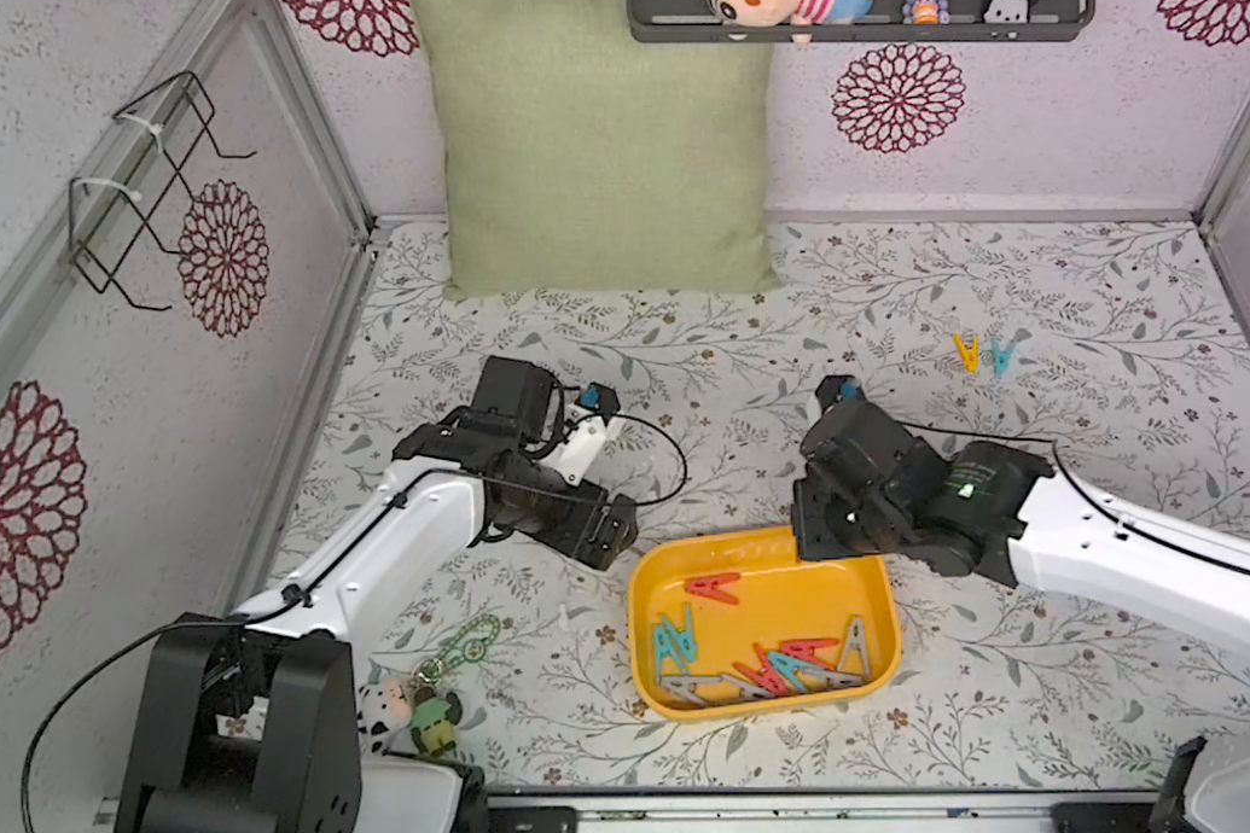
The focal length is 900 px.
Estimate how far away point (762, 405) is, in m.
1.058
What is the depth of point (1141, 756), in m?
0.810
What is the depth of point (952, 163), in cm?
123.1
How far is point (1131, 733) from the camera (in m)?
0.822
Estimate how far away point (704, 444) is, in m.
1.019
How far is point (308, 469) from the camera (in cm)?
101.2
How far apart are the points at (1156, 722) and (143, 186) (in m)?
1.035
